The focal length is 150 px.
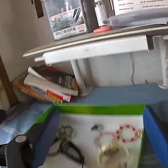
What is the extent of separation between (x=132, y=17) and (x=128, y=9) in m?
0.116

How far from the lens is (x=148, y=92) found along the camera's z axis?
0.494m

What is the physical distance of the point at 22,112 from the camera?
1.961 ft

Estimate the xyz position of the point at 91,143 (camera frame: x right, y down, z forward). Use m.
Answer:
(0.015, 0.152, 0.349)

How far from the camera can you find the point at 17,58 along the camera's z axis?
680 millimetres

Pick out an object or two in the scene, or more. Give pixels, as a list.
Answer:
- golden bracelet (113, 157)

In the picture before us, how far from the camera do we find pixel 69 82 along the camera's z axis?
62.4 cm

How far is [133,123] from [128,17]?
25.5cm

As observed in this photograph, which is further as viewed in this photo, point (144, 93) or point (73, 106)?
point (144, 93)

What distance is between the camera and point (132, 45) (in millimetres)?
258

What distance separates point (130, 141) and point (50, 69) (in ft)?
1.659

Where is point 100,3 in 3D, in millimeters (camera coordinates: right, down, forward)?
(45, -241, 391)

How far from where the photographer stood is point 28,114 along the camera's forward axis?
56.4cm

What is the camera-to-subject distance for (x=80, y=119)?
1.368 feet

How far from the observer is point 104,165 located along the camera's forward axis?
26.0 centimetres

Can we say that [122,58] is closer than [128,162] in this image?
No

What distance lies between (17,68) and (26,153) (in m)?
0.680

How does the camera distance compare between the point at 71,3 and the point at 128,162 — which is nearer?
the point at 128,162
